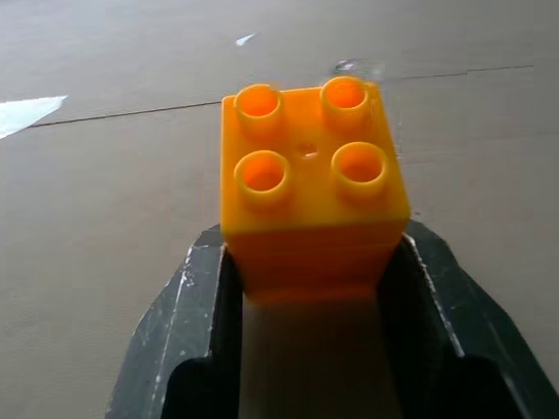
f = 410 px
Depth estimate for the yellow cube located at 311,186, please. 7.3 centimetres
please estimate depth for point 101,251 11.7 centimetres
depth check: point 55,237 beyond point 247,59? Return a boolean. false
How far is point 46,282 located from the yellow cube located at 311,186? 8.4 centimetres
